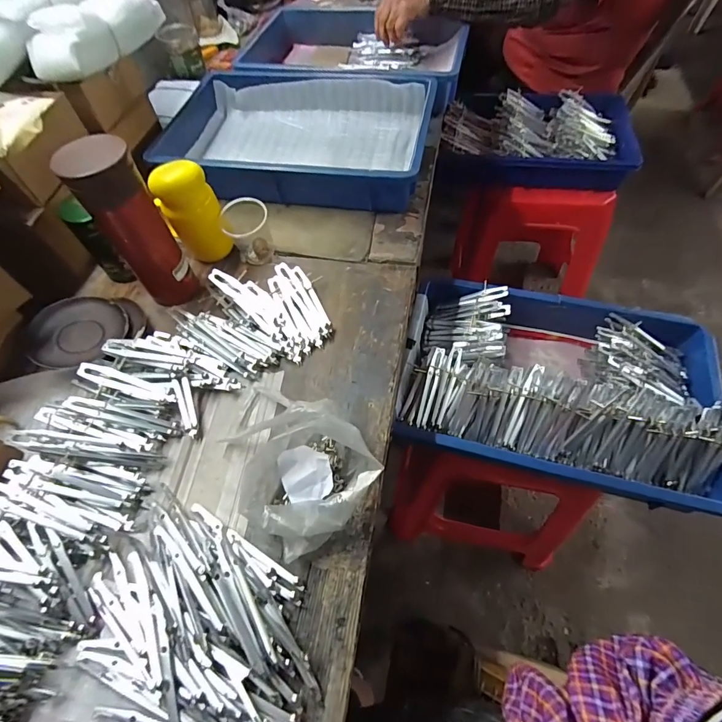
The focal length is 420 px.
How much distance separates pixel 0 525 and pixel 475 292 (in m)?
0.652

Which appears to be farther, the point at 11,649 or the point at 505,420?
the point at 505,420

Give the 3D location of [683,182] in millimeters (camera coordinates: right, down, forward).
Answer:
(1122, -623, 1450)

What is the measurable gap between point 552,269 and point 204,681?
137.1 centimetres

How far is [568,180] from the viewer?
0.868 m

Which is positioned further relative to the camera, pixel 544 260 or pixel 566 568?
pixel 544 260

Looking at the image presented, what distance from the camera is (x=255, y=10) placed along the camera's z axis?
3.595 ft

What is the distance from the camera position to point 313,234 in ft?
2.090

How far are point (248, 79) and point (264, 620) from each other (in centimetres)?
87.0

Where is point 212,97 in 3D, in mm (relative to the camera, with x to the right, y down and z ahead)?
(-281, -496, 785)

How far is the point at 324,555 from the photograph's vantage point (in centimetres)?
40.3

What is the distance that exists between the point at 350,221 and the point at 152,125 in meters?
0.395

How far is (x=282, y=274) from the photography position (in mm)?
562

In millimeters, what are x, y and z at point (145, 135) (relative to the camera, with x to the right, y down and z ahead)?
(-363, -380, 703)

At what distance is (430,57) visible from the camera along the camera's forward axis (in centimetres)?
88.3

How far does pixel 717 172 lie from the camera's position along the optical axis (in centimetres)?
137.7

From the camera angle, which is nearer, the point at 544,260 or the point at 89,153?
the point at 89,153

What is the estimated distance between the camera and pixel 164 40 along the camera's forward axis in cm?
83.0

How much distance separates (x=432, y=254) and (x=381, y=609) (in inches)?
40.82

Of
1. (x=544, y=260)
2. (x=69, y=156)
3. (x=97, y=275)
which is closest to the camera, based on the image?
(x=69, y=156)

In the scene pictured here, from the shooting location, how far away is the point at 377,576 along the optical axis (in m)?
0.922

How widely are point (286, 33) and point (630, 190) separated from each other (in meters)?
1.273

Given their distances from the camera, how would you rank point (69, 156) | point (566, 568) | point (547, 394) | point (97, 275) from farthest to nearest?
point (566, 568), point (97, 275), point (547, 394), point (69, 156)
